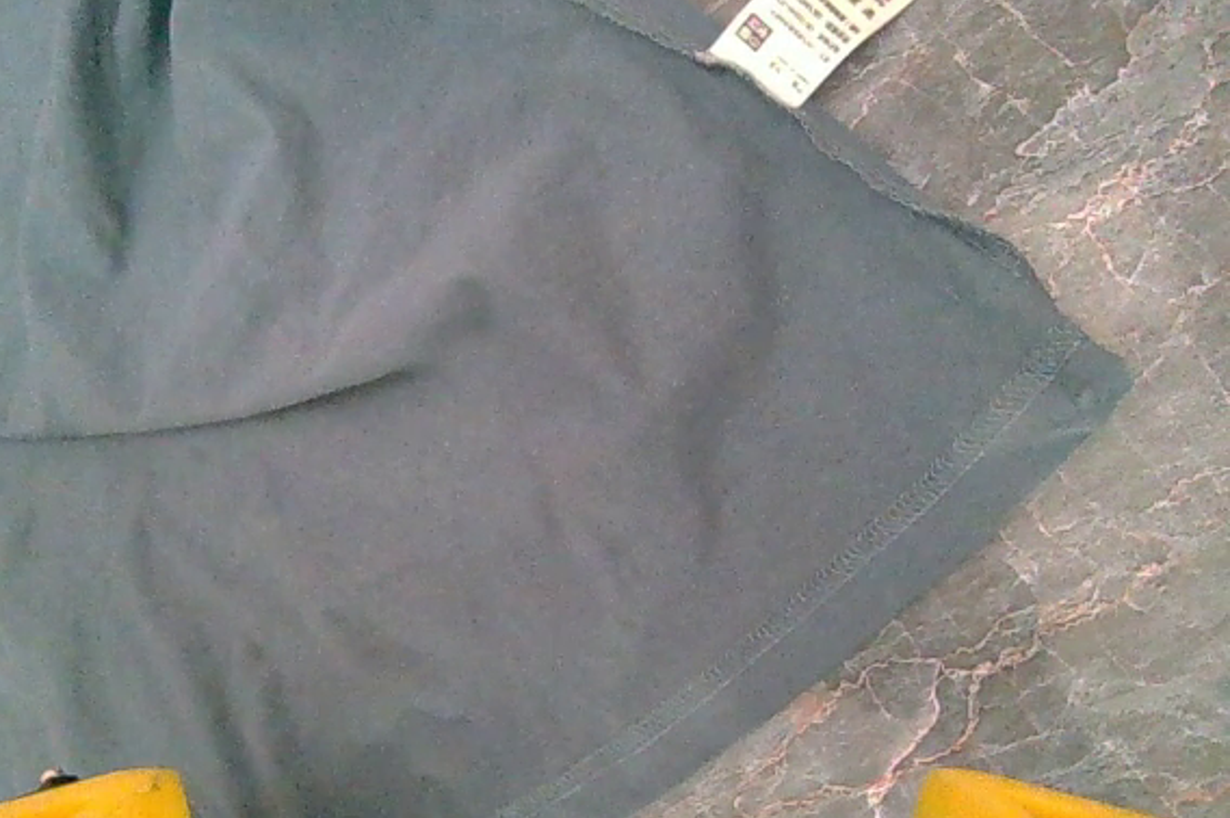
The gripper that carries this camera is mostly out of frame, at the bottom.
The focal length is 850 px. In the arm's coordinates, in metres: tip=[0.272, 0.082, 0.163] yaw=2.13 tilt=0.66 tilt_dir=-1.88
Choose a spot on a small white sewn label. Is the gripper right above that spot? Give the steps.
Small white sewn label: at (815, 22)
Where the gripper would land: (792, 638)
Offset right in the picture ≈ 0.008 m
Offset up in the picture ≈ 0.166 m
Picture right, in the arm's axes = (cos(yaw), sin(yaw)) = (cos(2.13), sin(2.13)) = (-0.531, 0.848)
Picture up, in the arm's axes = (-sin(yaw), cos(yaw)) = (-0.848, -0.531)
Move = offset right * picture right + offset up * picture up = 0.008 * (-0.531, 0.848) + 0.166 * (-0.848, -0.531) = (-0.145, -0.081) m
Goal = tip + move = (0.272, 0.082) + (-0.145, -0.081) = (0.127, 0.001) m
Distance to move = sqrt((-0.145)^2 + (-0.081)^2) = 0.166 m
Lined up (within 0.02 m)? 0.166 >= 0.02, so no
